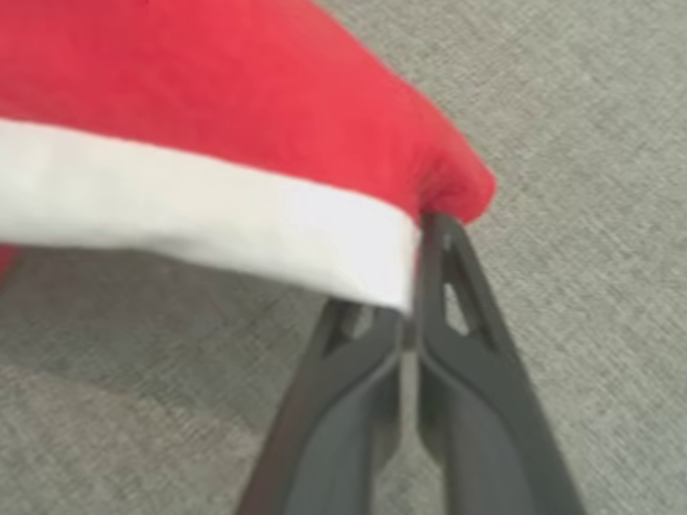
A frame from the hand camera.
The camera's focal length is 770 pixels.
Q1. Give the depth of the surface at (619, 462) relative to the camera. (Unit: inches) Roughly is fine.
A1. Around 6 in.

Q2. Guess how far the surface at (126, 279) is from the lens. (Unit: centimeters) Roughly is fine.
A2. Close to 15 cm.

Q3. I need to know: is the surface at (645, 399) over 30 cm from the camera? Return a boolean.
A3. False

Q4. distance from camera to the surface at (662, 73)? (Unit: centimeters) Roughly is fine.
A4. It's about 19 cm away.

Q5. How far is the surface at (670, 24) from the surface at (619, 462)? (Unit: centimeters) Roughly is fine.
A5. roughly 12 cm

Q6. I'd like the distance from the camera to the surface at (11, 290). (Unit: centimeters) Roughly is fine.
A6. I'd estimate 15 cm.

